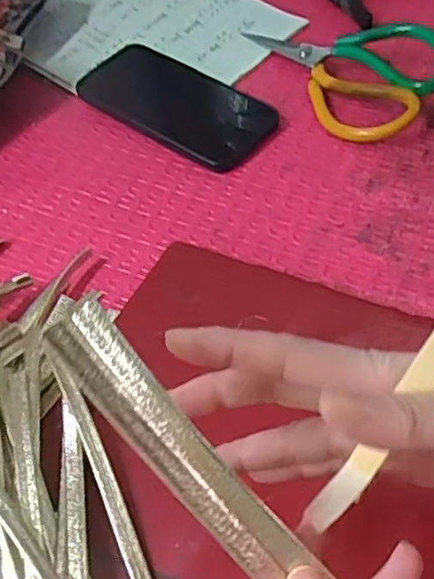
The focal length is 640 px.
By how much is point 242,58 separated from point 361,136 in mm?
151

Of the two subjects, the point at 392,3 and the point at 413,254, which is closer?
the point at 413,254

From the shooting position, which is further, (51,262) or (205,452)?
(51,262)

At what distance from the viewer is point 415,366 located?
200 mm

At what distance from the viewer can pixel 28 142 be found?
54.4 cm

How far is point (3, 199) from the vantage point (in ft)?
1.639

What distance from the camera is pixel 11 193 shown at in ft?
1.648

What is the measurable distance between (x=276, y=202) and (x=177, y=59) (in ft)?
0.630

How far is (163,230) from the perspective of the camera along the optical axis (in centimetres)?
46.1

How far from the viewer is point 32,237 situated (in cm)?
47.2

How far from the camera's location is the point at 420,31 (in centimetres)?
50.5

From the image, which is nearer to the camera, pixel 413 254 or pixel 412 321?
pixel 412 321

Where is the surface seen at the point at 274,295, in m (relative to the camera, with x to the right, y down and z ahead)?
(0.035, 0.004, 0.390)

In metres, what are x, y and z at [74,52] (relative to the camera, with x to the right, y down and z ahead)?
(-0.125, -0.208, 0.607)

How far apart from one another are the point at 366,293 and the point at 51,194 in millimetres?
249

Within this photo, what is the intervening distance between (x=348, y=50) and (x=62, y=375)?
352 millimetres

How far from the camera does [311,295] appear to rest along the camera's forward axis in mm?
386

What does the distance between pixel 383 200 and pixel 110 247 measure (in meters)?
0.193

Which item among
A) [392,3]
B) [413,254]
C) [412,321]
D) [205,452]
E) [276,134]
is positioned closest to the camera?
[205,452]

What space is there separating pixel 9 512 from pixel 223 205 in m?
0.262

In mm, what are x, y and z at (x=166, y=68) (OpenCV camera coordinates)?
(-41, -183, 563)

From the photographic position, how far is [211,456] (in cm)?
19.3

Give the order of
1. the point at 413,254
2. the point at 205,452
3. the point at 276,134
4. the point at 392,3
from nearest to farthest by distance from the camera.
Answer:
the point at 205,452 < the point at 413,254 < the point at 276,134 < the point at 392,3
